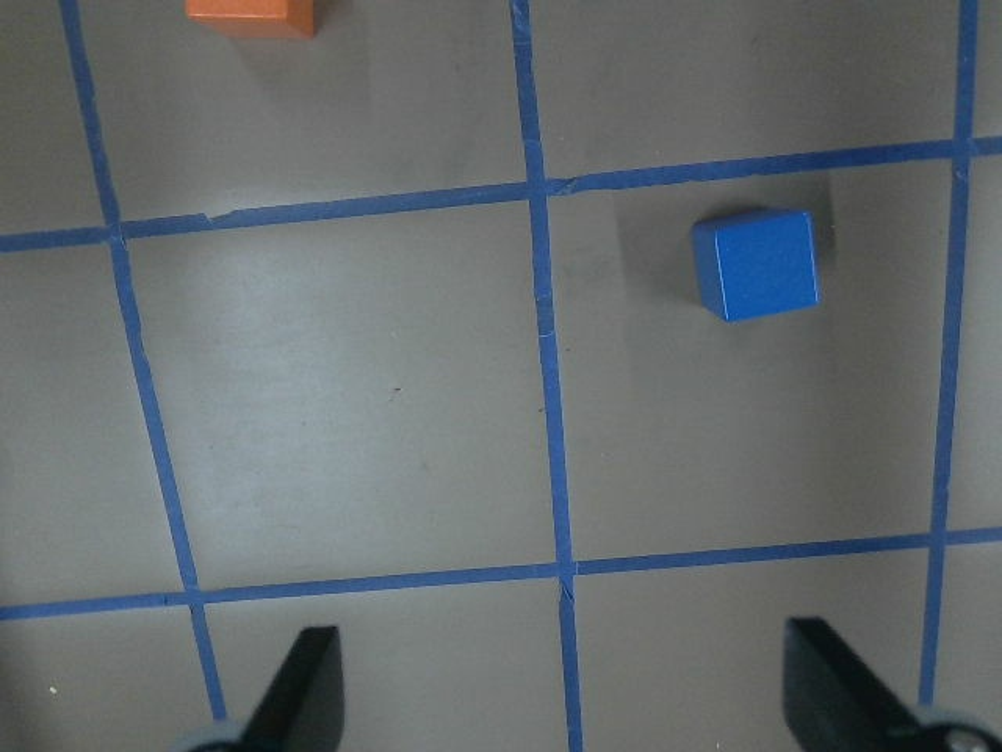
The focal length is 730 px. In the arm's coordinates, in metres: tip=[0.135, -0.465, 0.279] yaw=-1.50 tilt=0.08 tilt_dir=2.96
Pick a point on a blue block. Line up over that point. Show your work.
Blue block: at (756, 270)
Spot straight below the gripper: (533, 383)
Gap right in the picture ~ 0.113 m
Gap up in the picture ~ 0.068 m
Picture right, in the arm's axes = (cos(yaw), sin(yaw)) = (cos(-1.50), sin(-1.50)) = (0.071, -0.997)
Picture up, in the arm's axes = (-sin(yaw), cos(yaw)) = (0.997, 0.071)
Move = gap right * picture right + gap up * picture up = 0.113 * (0.071, -0.997) + 0.068 * (0.997, 0.071) = (0.076, -0.108) m
Target = tip + move = (0.135, -0.465) + (0.076, -0.108) = (0.211, -0.573) m
Distance to move = sqrt(0.076**2 + (-0.108)**2) = 0.132 m
Lined up before the move (within 0.02 m)? 0.132 >= 0.02, so no
